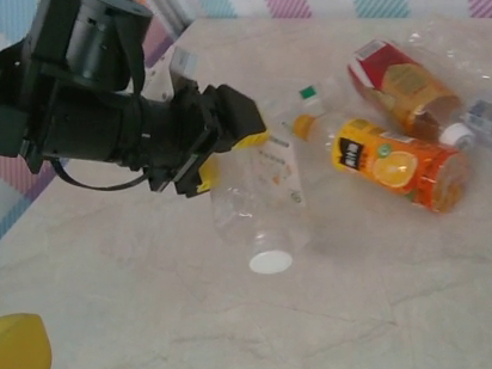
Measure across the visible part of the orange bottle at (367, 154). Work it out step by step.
Actual size ≈ 20.4 cm
Opposite edges: (294, 131), (464, 186)
Size in the image = √((464 - 294)² + (186 - 131)²) = 179 px
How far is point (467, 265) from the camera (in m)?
0.42
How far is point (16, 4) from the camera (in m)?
0.76
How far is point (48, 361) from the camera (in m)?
0.09
